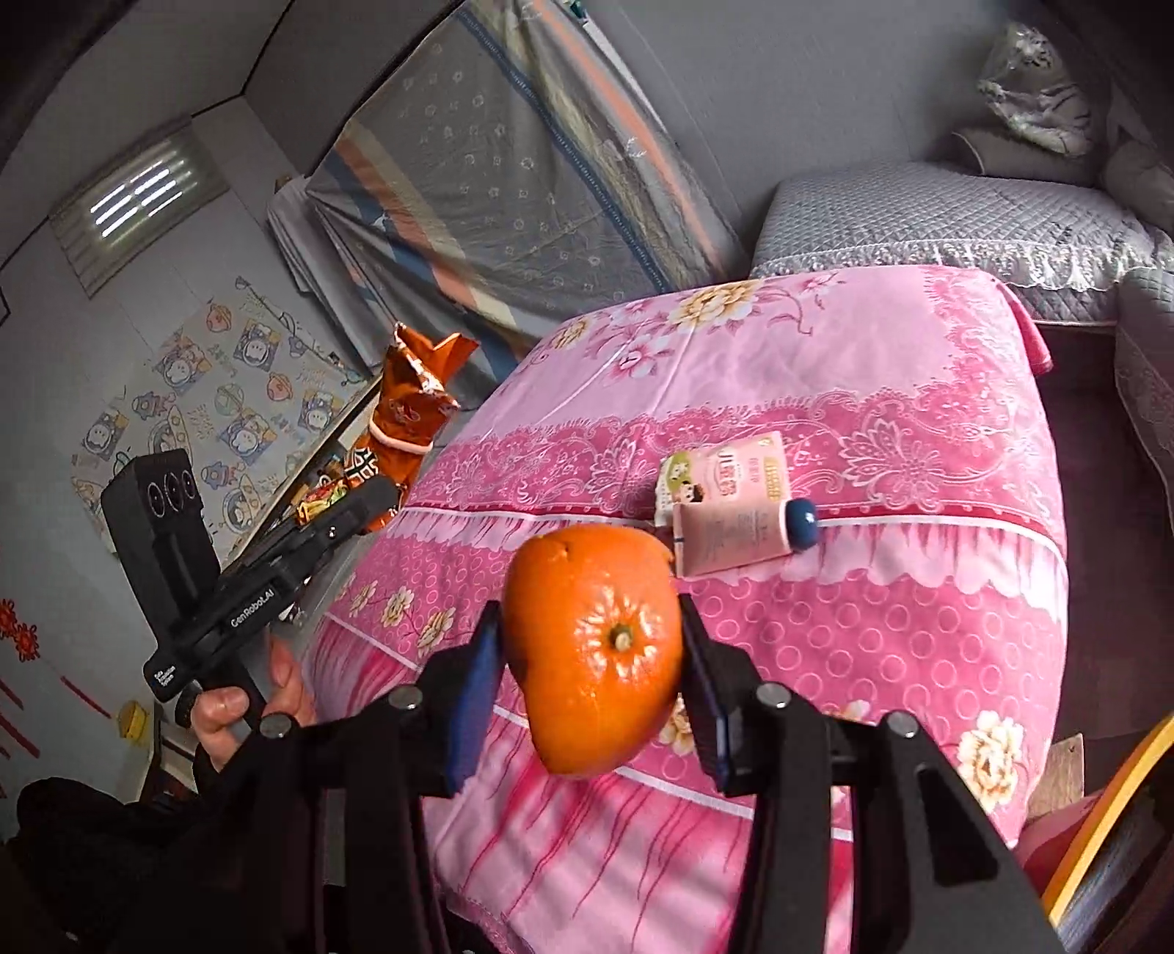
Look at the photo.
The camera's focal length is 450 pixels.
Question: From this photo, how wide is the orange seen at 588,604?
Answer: 4.0 cm

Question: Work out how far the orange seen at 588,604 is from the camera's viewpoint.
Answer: 9.6 cm

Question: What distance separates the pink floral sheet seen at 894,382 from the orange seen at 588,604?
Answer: 33.6 cm

